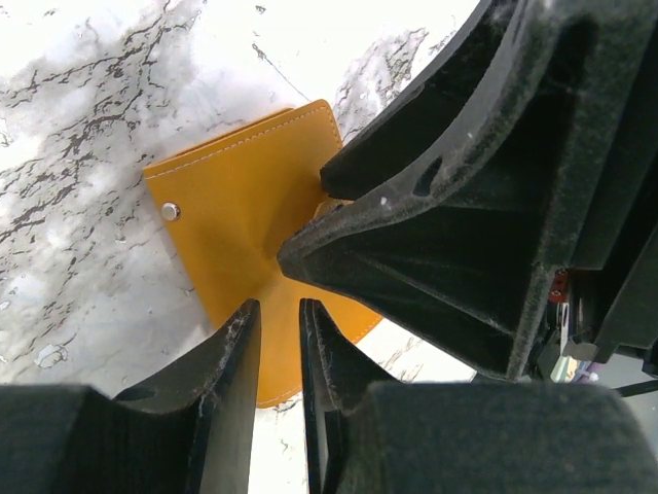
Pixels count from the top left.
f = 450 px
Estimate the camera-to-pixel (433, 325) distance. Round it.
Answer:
The depth is 0.13 m.
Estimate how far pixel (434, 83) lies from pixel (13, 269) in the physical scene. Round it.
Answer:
Somewhere around 0.13 m.
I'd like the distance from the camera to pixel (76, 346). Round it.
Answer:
It's about 0.14 m away.
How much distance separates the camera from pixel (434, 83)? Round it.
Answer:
The depth is 0.13 m.
